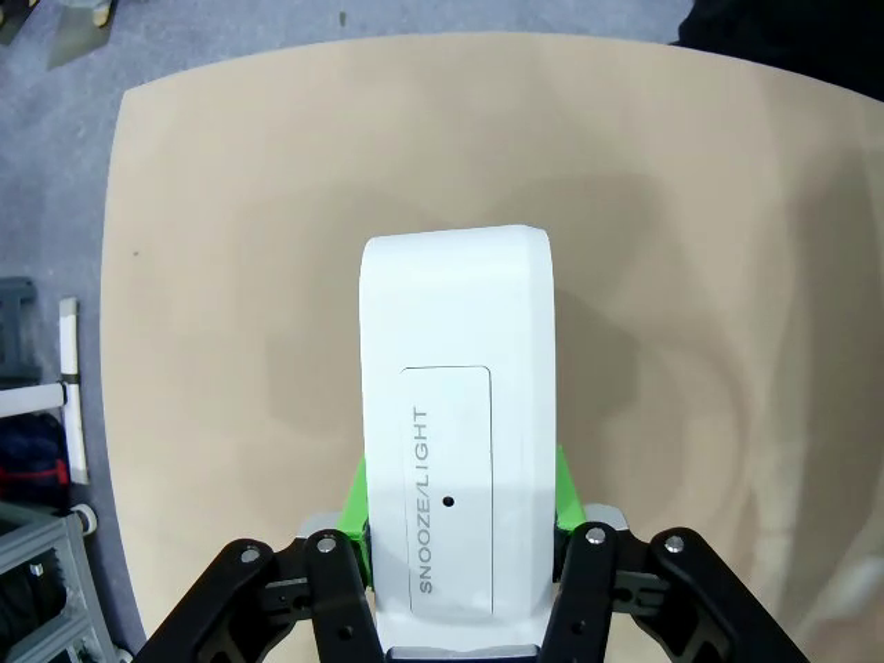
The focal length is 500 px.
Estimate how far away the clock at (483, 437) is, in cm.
11.9
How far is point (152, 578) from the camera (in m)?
0.197
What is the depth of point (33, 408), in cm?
92.5
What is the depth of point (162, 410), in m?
0.195
